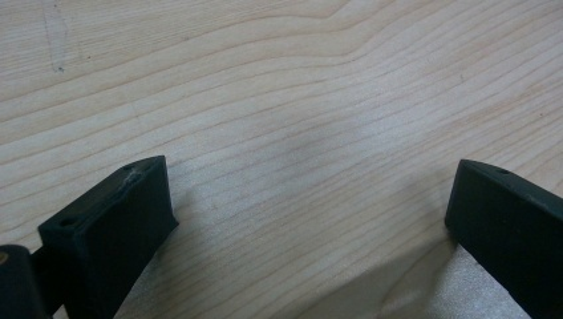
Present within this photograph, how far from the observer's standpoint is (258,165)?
105 mm

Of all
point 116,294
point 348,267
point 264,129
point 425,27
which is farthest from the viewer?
point 425,27

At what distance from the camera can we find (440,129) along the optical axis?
112mm

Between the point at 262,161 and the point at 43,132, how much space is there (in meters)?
0.087

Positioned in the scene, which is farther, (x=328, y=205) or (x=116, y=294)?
(x=328, y=205)

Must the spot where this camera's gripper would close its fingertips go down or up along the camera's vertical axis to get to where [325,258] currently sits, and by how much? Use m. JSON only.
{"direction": "down", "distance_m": 0.024}

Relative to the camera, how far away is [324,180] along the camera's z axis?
0.103 meters

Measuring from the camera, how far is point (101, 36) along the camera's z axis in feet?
0.435

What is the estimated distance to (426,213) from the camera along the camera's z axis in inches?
3.84

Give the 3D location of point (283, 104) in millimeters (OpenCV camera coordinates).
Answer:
(1, -22, 116)

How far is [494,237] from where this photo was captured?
0.067 meters

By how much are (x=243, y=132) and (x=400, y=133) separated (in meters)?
0.060

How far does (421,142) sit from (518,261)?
0.056 m

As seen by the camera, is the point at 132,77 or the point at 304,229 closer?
the point at 304,229

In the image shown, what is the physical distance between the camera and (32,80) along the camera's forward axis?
12.2 centimetres

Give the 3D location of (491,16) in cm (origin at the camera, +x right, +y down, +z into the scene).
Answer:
(10.1, -6.9, 13.8)

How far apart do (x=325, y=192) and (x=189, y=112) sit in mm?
62

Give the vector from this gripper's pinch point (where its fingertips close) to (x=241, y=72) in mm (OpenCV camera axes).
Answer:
(-27, -45, 10)

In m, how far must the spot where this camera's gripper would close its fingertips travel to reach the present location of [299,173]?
0.010

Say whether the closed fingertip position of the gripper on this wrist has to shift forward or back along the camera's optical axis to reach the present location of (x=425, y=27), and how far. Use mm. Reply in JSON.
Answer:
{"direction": "forward", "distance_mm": 21}

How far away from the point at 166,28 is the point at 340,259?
0.126 metres

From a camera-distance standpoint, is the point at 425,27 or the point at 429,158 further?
the point at 425,27

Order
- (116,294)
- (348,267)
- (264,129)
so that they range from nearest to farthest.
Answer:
1. (116,294)
2. (348,267)
3. (264,129)

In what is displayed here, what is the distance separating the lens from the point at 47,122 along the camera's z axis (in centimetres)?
11.3

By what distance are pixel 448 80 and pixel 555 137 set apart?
44 mm

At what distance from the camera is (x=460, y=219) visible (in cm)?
8.0

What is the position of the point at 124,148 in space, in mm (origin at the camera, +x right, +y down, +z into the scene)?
(-59, -4, 108)
